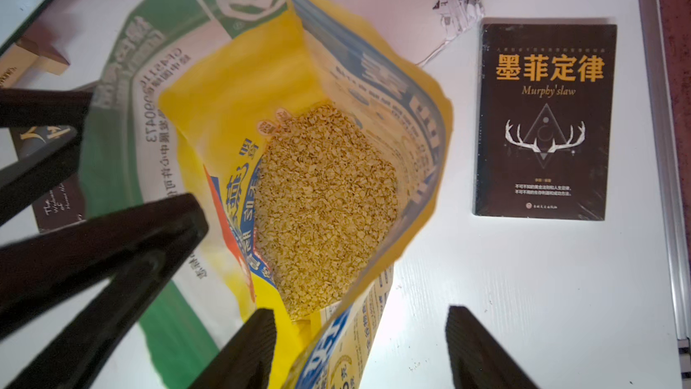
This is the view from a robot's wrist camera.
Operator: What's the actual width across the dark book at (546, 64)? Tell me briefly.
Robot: Roughly 147 mm.
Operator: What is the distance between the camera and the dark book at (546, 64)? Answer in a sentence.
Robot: Its depth is about 322 mm.
